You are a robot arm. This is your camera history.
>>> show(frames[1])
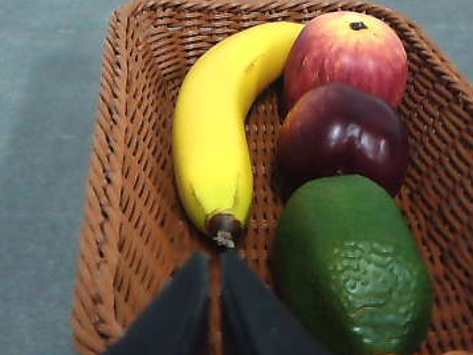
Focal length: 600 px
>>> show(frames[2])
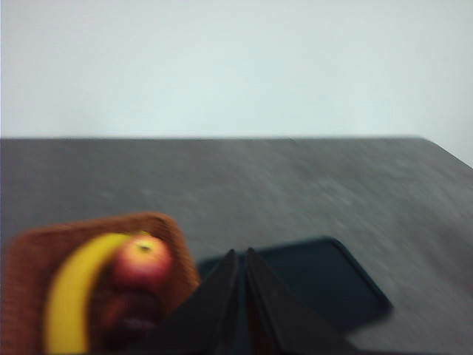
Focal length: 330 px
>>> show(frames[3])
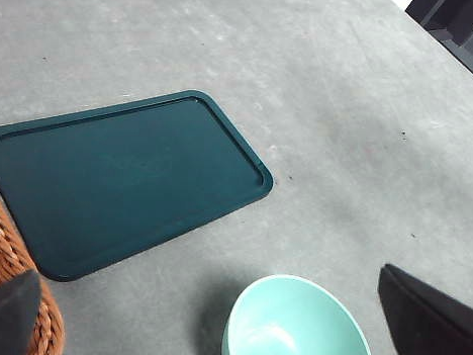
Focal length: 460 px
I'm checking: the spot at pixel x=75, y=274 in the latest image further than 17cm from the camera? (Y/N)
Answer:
Y
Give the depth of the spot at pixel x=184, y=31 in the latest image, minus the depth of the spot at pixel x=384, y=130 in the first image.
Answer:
35.8cm
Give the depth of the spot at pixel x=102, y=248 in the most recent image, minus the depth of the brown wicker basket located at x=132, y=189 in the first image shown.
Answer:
13.7cm
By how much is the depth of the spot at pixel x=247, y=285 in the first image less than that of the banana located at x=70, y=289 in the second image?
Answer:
26.2cm
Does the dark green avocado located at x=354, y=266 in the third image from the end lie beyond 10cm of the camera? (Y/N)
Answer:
Y
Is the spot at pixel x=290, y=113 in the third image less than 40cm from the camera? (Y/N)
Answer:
N
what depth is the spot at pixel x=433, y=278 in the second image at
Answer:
About 59.2cm
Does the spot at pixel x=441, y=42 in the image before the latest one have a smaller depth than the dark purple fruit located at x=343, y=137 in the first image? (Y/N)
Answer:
N
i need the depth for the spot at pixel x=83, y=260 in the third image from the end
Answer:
About 20.2cm
